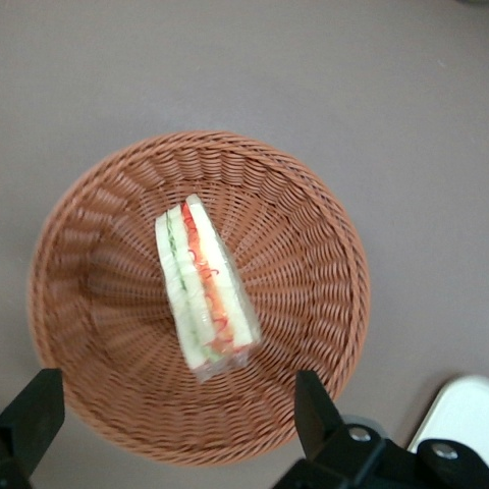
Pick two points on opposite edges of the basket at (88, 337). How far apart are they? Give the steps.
Actual size ~ 28.8 cm
Opposite edges: (74, 409), (323, 183)
Size in pixels = sqrt((323 - 74)**2 + (409 - 183)**2) = 336 px
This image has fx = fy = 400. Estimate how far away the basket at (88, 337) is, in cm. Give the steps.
Depth = focal length * actual size / size in pixels = 400 * 28.8 / 336 = 34.3 cm
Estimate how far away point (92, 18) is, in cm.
36.6
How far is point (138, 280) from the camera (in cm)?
37.6
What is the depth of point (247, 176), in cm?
35.5
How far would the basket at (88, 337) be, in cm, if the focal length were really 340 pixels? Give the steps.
Depth = focal length * actual size / size in pixels = 340 * 28.8 / 336 = 29.1 cm
